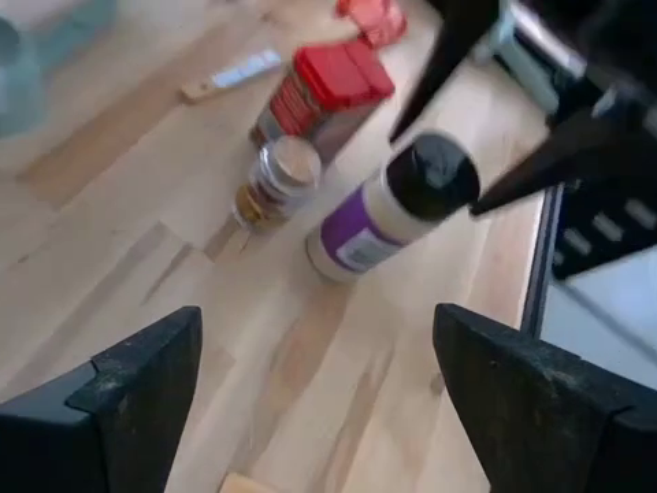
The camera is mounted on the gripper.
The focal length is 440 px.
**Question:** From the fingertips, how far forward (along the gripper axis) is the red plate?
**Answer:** The camera can't see the red plate from here.

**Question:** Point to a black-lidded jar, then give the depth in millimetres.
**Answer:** 381,218, 240 millimeters

